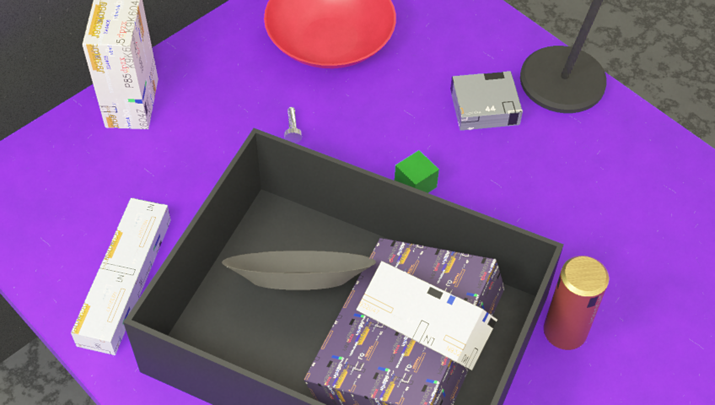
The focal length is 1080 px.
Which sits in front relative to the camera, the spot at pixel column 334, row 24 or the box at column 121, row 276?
the box at column 121, row 276
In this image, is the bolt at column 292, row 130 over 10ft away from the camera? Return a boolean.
false
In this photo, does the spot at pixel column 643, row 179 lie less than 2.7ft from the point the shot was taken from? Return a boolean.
false
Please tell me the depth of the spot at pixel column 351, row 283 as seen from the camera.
4.4ft
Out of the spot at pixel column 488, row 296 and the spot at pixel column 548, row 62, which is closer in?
the spot at pixel column 488, row 296
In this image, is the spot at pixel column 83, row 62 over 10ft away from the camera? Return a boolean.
false
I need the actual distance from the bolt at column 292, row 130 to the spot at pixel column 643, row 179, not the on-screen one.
1.6ft
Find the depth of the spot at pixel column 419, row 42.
5.2ft
